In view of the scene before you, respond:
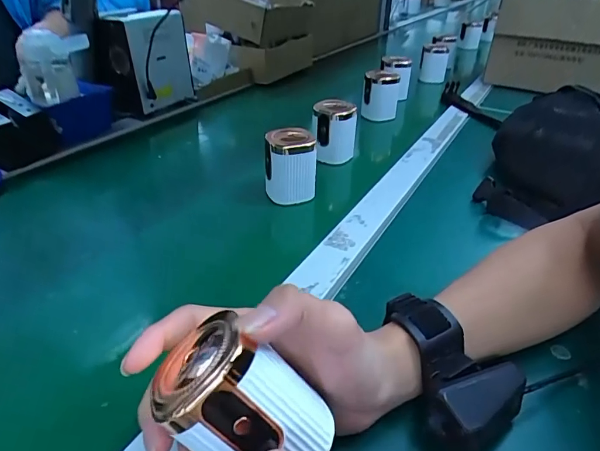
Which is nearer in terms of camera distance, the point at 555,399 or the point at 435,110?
the point at 555,399

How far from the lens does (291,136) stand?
19.24 inches

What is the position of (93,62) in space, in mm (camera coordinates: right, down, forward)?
(-324, -256, 669)

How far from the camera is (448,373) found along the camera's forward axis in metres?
0.256

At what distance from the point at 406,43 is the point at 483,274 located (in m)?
1.887

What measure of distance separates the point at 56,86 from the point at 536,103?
66.3cm

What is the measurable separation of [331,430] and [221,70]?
0.781 meters

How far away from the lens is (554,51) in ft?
2.834

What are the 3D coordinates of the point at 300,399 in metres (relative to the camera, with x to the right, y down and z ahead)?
(0.000, 0.081, 0.197)

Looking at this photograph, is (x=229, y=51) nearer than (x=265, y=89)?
Yes

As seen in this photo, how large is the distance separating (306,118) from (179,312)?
2.593ft

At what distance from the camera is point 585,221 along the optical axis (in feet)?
1.069

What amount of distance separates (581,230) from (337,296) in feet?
0.637

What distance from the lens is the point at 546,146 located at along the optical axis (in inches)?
20.67

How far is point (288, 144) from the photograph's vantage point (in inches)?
17.91

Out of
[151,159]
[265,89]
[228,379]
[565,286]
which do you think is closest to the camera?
[228,379]

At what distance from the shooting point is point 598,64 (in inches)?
31.69

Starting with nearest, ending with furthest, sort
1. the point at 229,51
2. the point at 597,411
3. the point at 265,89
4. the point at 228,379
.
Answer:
the point at 228,379
the point at 597,411
the point at 229,51
the point at 265,89

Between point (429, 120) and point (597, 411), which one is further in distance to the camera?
point (429, 120)

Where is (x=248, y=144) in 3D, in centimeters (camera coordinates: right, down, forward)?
(-11.1, -17.5, 92.3)

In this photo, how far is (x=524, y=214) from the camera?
0.461 m

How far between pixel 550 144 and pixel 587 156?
0.151 feet

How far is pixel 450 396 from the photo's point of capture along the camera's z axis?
0.233 m
